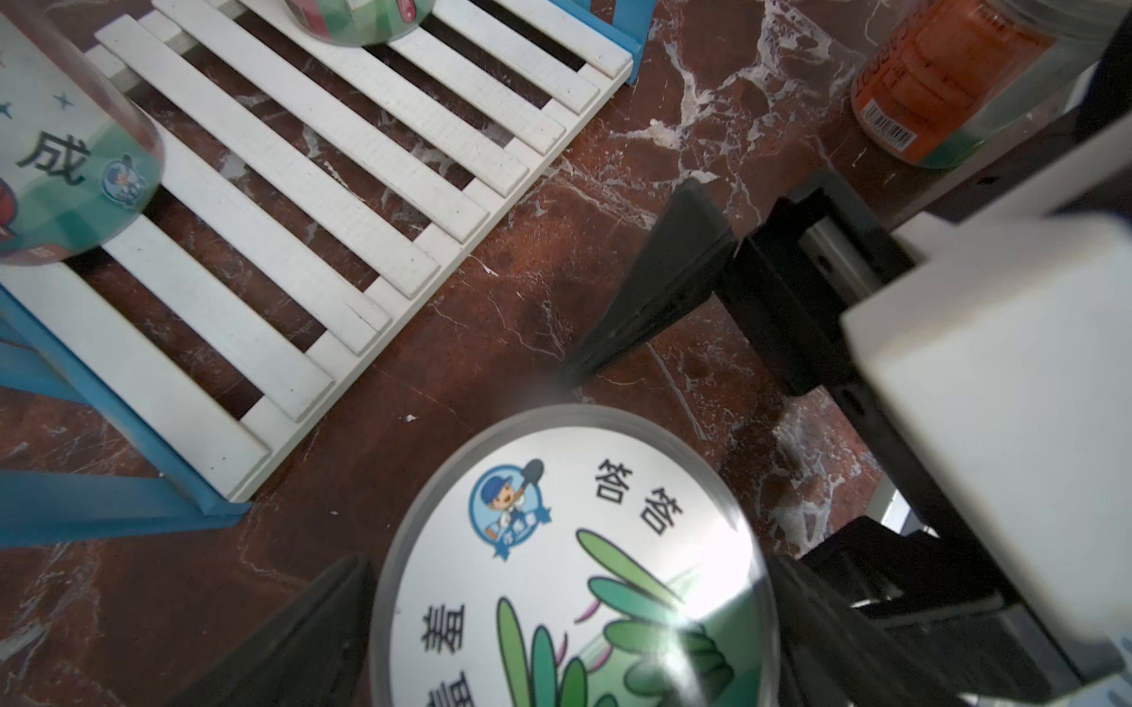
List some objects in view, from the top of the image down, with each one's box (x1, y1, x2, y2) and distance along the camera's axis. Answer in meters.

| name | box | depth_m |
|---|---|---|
| white slatted wooden rack | [0, 0, 631, 501] | 0.156 |
| clear jar with orange label | [851, 0, 1132, 169] | 0.197 |

